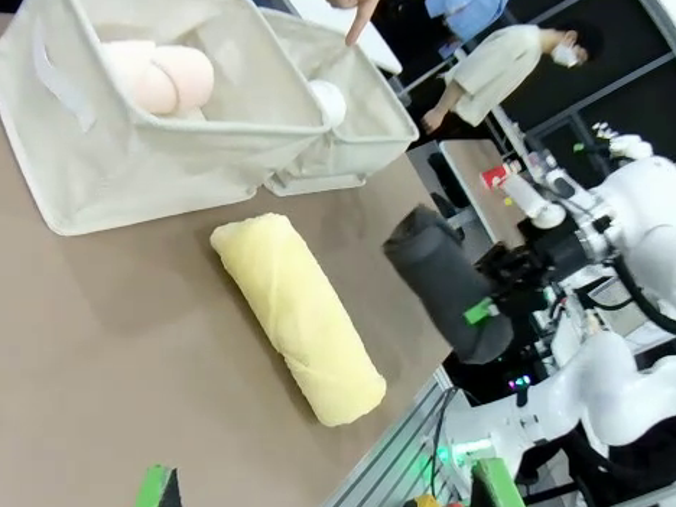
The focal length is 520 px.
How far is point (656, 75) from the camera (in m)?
3.079
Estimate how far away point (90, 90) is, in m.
0.320
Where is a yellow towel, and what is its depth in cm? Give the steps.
Pixel: (299, 311)
Endpoints: (244, 221), (363, 413)
Apparent size = sqrt((363 - 244)^2 + (413 - 221)^2) = 226 px
True size: about 21.1 cm
Distance = focal length * true size / apparent size = 520 * 21.1 / 226 = 48.5 cm
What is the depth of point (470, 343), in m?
0.638
